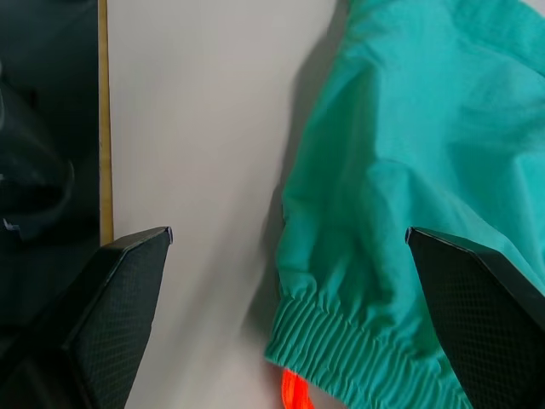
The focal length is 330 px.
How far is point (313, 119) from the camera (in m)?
0.191
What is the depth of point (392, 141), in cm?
15.3
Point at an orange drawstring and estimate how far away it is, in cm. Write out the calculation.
Location: (293, 390)
Endpoints: (281, 389), (308, 389)
Size in pixels = 308 - 281 = 27 px
True size ~ 1.0 cm
Distance = focal length * true size / size in pixels = 330 * 1.0 / 27 = 12.2 cm
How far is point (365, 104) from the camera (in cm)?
16.1
